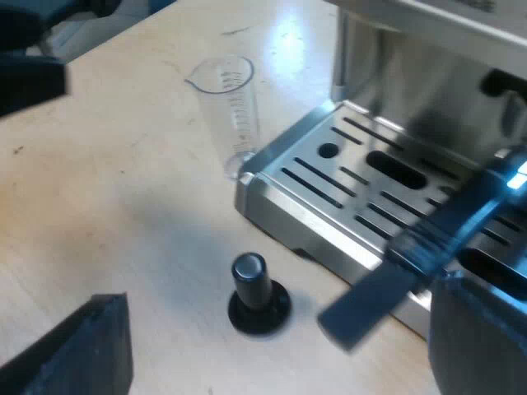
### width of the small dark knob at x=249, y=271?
1 inch

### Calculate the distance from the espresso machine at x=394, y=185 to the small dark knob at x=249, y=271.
5 inches

